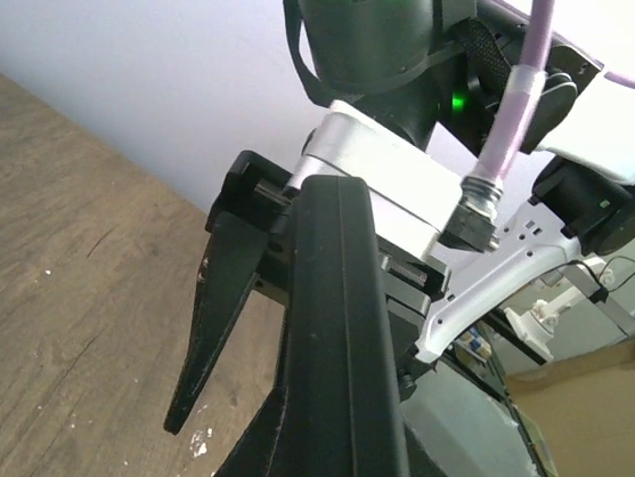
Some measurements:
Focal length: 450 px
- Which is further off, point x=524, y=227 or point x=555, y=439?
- Point x=555, y=439
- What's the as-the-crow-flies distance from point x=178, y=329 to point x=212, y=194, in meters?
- Roughly 0.319m
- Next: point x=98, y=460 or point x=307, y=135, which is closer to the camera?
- Point x=98, y=460
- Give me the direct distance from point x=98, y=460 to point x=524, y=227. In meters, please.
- Roughly 0.426m
